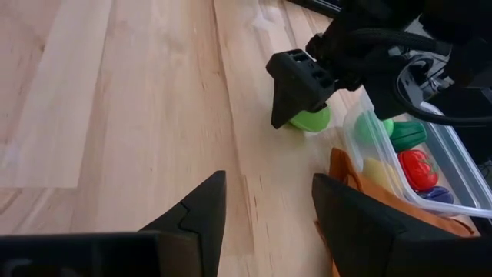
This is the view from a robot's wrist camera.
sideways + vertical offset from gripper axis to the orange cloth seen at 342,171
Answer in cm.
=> right 10.0 centimeters and down 7.6 centimeters
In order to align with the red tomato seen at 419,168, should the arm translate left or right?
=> right
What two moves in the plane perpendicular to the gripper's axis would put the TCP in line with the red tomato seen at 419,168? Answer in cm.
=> right 21.3 centimeters and down 8.8 centimeters
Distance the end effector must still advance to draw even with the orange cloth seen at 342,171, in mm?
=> 156 millimeters
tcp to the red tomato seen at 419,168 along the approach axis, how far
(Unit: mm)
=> 189 millimeters
